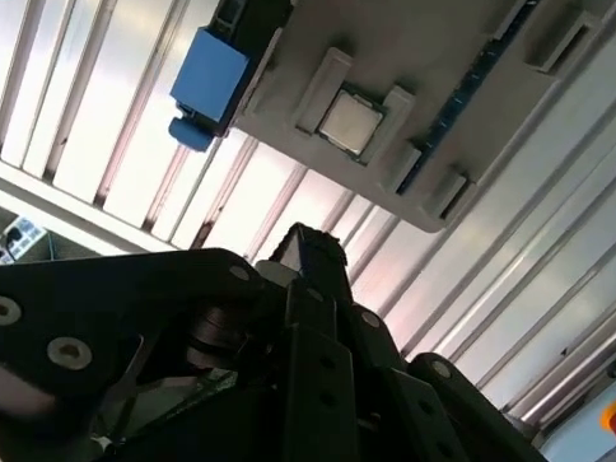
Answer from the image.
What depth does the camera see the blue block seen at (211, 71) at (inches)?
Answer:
~7.2 inches
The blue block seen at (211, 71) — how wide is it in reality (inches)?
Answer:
~0.8 inches
